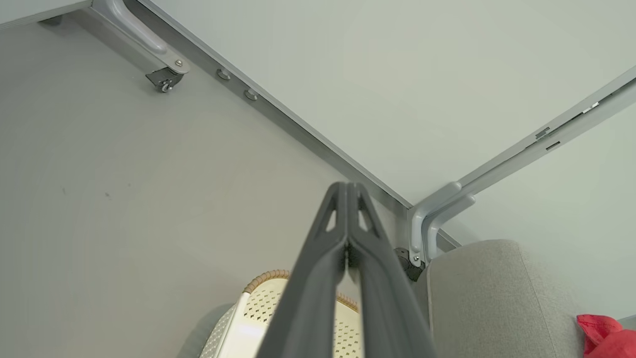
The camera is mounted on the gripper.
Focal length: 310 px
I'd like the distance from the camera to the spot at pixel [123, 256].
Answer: 48.8 cm
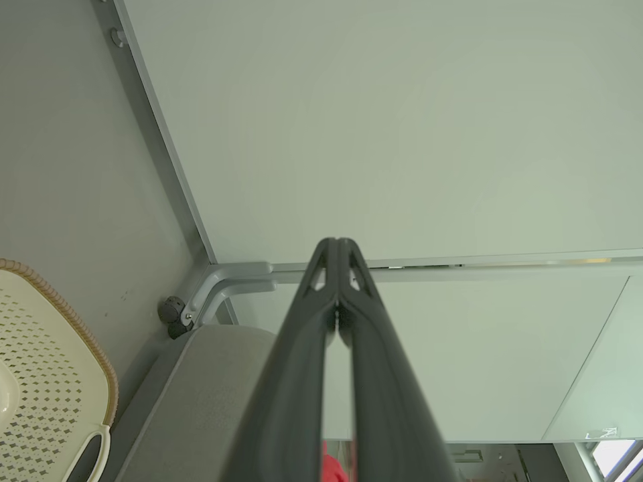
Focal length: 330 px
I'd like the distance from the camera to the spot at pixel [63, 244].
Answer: 55.7 cm
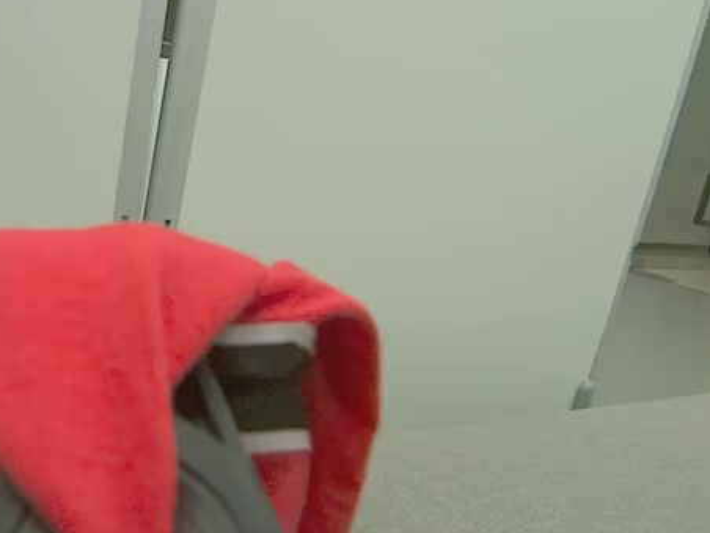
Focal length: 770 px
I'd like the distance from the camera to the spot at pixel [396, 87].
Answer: 102.6 cm
